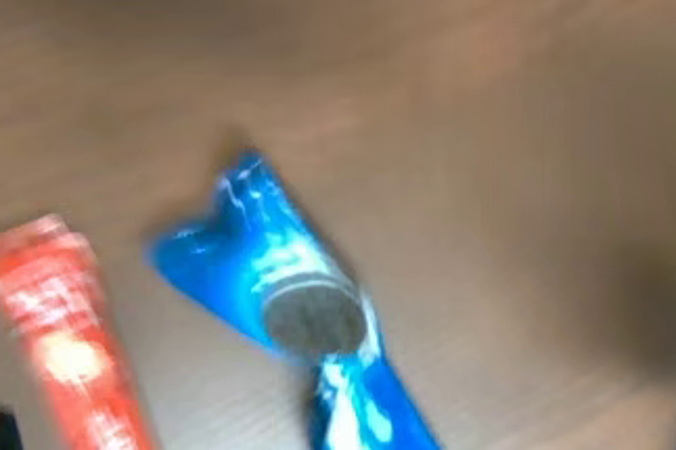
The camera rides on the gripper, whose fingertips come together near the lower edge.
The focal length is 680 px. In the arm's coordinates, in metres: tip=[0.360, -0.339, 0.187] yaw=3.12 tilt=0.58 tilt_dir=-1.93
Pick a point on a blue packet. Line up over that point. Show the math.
Blue packet: pixel (243, 258)
Where the gripper would land: (244, 333)
Error right in the picture: about -0.002 m
Error up in the picture: about 0.029 m
Picture right, in the arm's axes = (cos(yaw), sin(yaw)) = (cos(3.12), sin(3.12)) = (-1.000, 0.022)
Picture up, in the arm's axes = (-sin(yaw), cos(yaw)) = (-0.022, -1.000)
Move = error right * picture right + error up * picture up = -0.002 * (-1.000, 0.022) + 0.029 * (-0.022, -1.000) = (0.001, -0.029) m
Goal = tip + move = (0.360, -0.339) + (0.001, -0.029) = (0.361, -0.368) m
Length of the move = sqrt(0.001^2 + (-0.029)^2) = 0.029 m
Lined up to begin with (within 0.02 m)? 0.029 >= 0.02, so no
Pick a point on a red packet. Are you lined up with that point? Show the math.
Red packet: pixel (38, 262)
Where the gripper would land: (244, 333)
Error right in the picture: about -0.082 m
Error up in the picture: about 0.026 m
Picture right, in the arm's axes = (cos(yaw), sin(yaw)) = (cos(3.12), sin(3.12)) = (-1.000, 0.022)
Picture up, in the arm's axes = (-sin(yaw), cos(yaw)) = (-0.022, -1.000)
Move = error right * picture right + error up * picture up = -0.082 * (-1.000, 0.022) + 0.026 * (-0.022, -1.000) = (0.081, -0.028) m
Goal = tip + move = (0.360, -0.339) + (0.081, -0.028) = (0.441, -0.367) m
Length of the move = sqrt(0.081^2 + (-0.028)^2) = 0.086 m
Lined up (within 0.02 m)? 0.086 >= 0.02, so no
